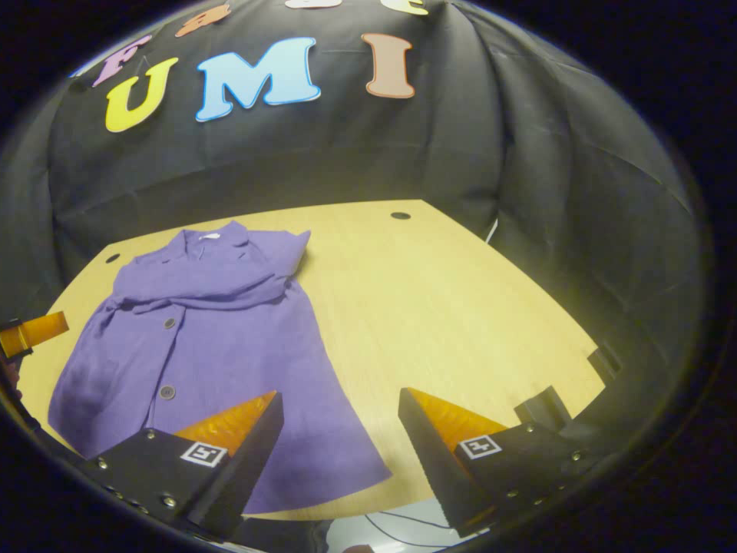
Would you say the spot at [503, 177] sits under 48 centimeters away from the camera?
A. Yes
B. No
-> B. No
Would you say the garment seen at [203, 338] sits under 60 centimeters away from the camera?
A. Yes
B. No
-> A. Yes
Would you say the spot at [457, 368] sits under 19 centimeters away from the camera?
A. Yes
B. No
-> B. No
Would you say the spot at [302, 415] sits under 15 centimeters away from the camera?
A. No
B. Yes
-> A. No
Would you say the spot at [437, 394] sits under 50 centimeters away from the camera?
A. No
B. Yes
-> B. Yes
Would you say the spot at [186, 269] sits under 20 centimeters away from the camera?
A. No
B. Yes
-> A. No
